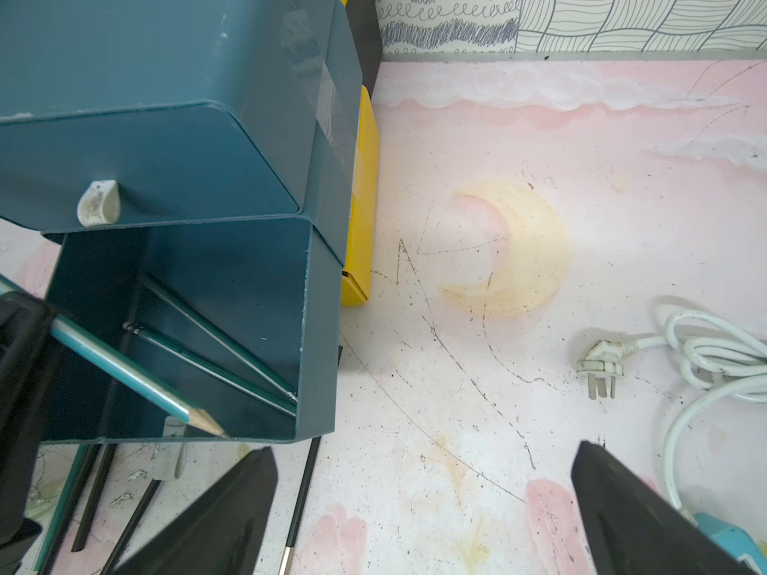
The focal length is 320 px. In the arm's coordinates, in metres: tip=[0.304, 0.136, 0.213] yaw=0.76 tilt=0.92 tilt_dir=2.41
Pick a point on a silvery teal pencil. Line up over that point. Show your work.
Silvery teal pencil: pixel (130, 368)
Going straight down, the gripper lands at: (445, 454)
Gap right in the picture ≈ -0.129 m
Gap up in the picture ≈ 0.031 m
Picture right, in the arm's axes = (cos(yaw), sin(yaw)) = (cos(0.76), sin(0.76)) = (0.725, 0.689)
Picture up, in the arm's axes = (-sin(yaw), cos(yaw)) = (-0.689, 0.725)
Move = gap right * picture right + gap up * picture up = -0.129 * (0.725, 0.689) + 0.031 * (-0.689, 0.725) = (-0.115, -0.066) m
Target = tip + move = (0.304, 0.136) + (-0.115, -0.066) = (0.189, 0.070) m
Length of the move = sqrt((-0.115)^2 + (-0.066)^2) = 0.133 m
Lined up before moving (within 0.02 m)? 0.133 >= 0.02, so no
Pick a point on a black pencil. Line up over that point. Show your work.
Black pencil: pixel (304, 488)
Going straight down, the gripper lands at: (445, 454)
Gap right in the picture ≈ -0.121 m
Gap up in the picture ≈ -0.026 m
Picture right, in the arm's axes = (cos(yaw), sin(yaw)) = (cos(0.76), sin(0.76)) = (0.725, 0.689)
Picture up, in the arm's axes = (-sin(yaw), cos(yaw)) = (-0.689, 0.725)
Move = gap right * picture right + gap up * picture up = -0.121 * (0.725, 0.689) + (-0.026) * (-0.689, 0.725) = (-0.070, -0.102) m
Target = tip + move = (0.304, 0.136) + (-0.070, -0.102) = (0.234, 0.034) m
Length of the move = sqrt((-0.070)^2 + (-0.102)^2) = 0.124 m
Lined up before moving (within 0.02 m)? 0.124 >= 0.02, so no
